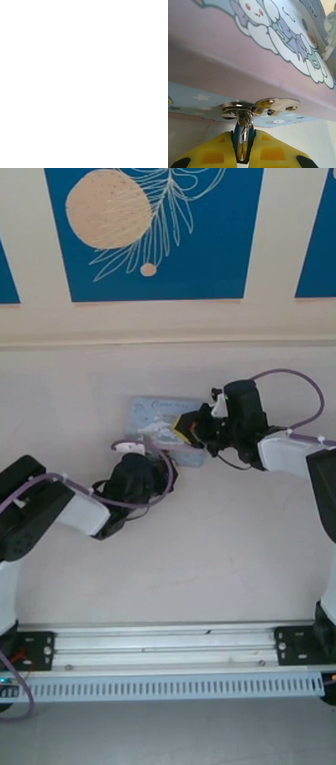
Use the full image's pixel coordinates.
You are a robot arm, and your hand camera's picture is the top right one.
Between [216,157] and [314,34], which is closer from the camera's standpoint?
[216,157]

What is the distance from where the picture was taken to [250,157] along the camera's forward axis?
6.2 cm

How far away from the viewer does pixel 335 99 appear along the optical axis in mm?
77

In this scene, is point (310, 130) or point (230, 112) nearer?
point (230, 112)

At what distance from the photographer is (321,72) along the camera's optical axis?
0.244ft

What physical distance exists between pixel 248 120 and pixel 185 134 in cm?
4.5

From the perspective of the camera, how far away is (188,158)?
60 mm

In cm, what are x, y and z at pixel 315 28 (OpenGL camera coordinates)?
(3.9, 3.4, -9.4)

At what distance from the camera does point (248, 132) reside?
0.256 feet

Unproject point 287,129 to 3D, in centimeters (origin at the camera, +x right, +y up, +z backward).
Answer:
(4.1, -5.2, -17.2)

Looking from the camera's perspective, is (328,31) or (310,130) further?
(310,130)

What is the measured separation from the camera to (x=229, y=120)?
10.6cm

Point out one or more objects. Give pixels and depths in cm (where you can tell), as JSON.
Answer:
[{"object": "hasp", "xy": [276, 104], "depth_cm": 6.0}, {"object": "pastel cartoon tin", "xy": [195, 40]}, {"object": "tiny bluish padlock", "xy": [243, 143], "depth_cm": 7.1}, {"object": "key", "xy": [331, 42], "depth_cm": 7.4}]

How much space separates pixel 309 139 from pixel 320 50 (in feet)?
0.506

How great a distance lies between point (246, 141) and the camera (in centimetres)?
7.4

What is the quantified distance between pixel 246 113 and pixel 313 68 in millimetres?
37

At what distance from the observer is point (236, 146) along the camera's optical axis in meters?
0.072

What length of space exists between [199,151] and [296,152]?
0.144 feet
